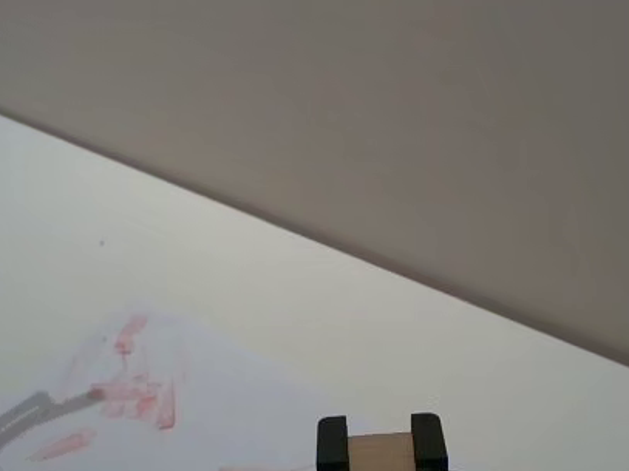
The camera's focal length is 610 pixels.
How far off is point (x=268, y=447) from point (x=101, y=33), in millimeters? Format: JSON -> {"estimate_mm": 379}
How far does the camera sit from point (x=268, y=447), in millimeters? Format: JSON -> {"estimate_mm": 312}
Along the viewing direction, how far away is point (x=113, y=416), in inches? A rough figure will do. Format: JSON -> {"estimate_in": 13}
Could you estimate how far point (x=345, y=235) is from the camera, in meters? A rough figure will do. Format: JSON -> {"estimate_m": 0.45}
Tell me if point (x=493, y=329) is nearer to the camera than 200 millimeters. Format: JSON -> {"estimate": false}
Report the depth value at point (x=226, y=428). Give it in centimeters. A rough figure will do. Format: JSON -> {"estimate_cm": 32}
